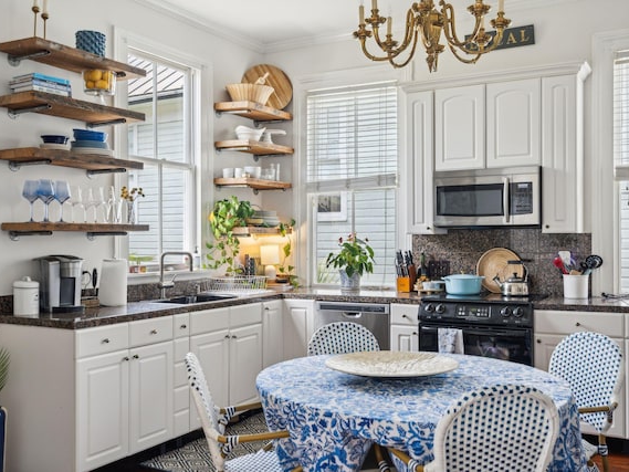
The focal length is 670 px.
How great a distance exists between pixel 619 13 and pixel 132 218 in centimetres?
358

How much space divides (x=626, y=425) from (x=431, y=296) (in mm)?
1411

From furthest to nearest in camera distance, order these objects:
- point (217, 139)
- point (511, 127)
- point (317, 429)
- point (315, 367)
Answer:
point (217, 139)
point (511, 127)
point (315, 367)
point (317, 429)

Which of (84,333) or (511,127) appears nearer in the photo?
(84,333)

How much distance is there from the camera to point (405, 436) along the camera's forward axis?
213 centimetres

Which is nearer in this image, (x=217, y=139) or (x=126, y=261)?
(x=126, y=261)

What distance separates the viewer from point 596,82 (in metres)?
4.66

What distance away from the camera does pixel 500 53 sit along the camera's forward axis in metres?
5.02

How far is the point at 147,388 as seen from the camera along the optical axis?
390 centimetres

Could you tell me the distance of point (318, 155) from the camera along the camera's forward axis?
5.84m

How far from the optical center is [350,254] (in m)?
5.27

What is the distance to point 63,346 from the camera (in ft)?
11.3

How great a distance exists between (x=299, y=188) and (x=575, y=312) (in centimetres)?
258

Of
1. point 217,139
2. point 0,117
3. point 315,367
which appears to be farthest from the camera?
point 217,139

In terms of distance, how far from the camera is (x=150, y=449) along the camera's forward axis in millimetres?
4070

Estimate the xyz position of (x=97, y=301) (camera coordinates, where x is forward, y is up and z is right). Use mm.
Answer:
(4166, -404, -1343)

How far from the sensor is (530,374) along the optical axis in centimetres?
278

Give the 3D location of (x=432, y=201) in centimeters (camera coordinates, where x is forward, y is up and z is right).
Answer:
(492, 25, 86)

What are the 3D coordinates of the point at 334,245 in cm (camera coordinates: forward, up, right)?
(579, -9, 17)

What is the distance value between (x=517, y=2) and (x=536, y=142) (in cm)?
112

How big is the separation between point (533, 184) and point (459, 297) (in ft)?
3.00

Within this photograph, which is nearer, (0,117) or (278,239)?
(0,117)

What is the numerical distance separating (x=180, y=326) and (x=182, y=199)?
134cm
